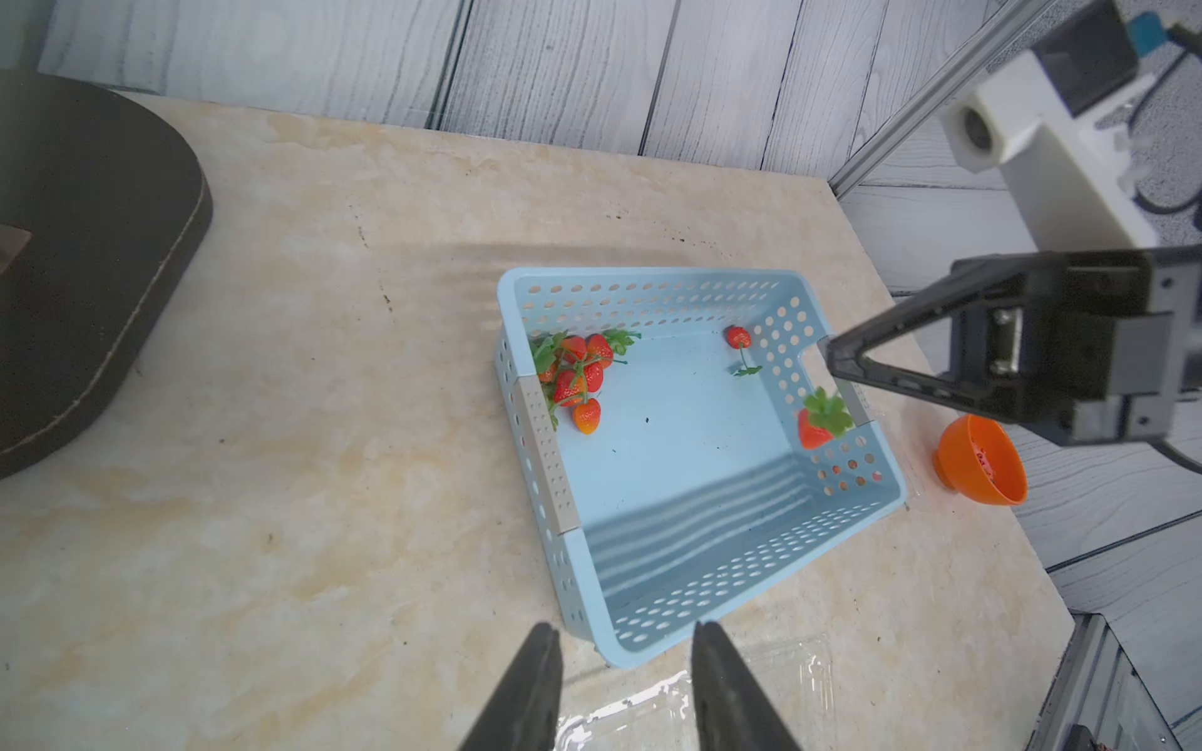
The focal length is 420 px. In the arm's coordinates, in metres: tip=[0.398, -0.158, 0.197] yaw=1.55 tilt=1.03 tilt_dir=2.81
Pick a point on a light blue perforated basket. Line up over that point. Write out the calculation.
Light blue perforated basket: pixel (686, 504)
Where the gripper would land: (465, 630)
Offset right in the image ≈ 0.155 m
Offset up in the image ≈ 0.082 m
Image right, in the arm's axes = (cos(yaw), sin(yaw)) = (cos(1.55), sin(1.55)) = (0.021, 1.000)
Image up, in the arm's axes = (-sin(yaw), cos(yaw)) = (-1.000, 0.021)
Move = offset right * image right + offset up * image up = 0.155 * (0.021, 1.000) + 0.082 * (-1.000, 0.021) = (-0.079, 0.157) m
New position = tip + move = (0.398, -0.158) + (-0.079, 0.157) = (0.319, -0.001) m
Length of the move = sqrt((-0.079)^2 + 0.157^2) = 0.176 m
Lined up already (within 0.02 m)? 0.176 >= 0.02, so no
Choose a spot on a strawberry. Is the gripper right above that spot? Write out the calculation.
Strawberry: pixel (586, 415)
Where the gripper would land: (465, 630)
Offset right in the image ≈ 0.060 m
Offset up in the image ≈ 0.127 m
Image right, in the arm's axes = (cos(yaw), sin(yaw)) = (cos(1.55), sin(1.55)) = (0.021, 1.000)
Image up, in the arm's axes = (-sin(yaw), cos(yaw)) = (-1.000, 0.021)
Move = offset right * image right + offset up * image up = 0.060 * (0.021, 1.000) + 0.127 * (-1.000, 0.021) = (-0.126, 0.063) m
New position = tip + move = (0.398, -0.158) + (-0.126, 0.063) = (0.272, -0.095) m
Length of the move = sqrt((-0.126)^2 + 0.063^2) = 0.141 m
Lined up (within 0.02 m)? 0.141 >= 0.02, so no
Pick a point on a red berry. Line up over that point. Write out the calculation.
Red berry: pixel (736, 335)
Where the gripper would land: (465, 630)
Offset right in the image ≈ 0.215 m
Offset up in the image ≈ 0.238 m
Image right, in the arm's axes = (cos(yaw), sin(yaw)) = (cos(1.55), sin(1.55)) = (0.021, 1.000)
Image up, in the arm's axes = (-sin(yaw), cos(yaw)) = (-1.000, 0.021)
Move = offset right * image right + offset up * image up = 0.215 * (0.021, 1.000) + 0.238 * (-1.000, 0.021) = (-0.233, 0.220) m
New position = tip + move = (0.398, -0.158) + (-0.233, 0.220) = (0.165, 0.062) m
Length of the move = sqrt((-0.233)^2 + 0.220^2) = 0.320 m
Lined up already (within 0.02 m)? 0.320 >= 0.02, so no
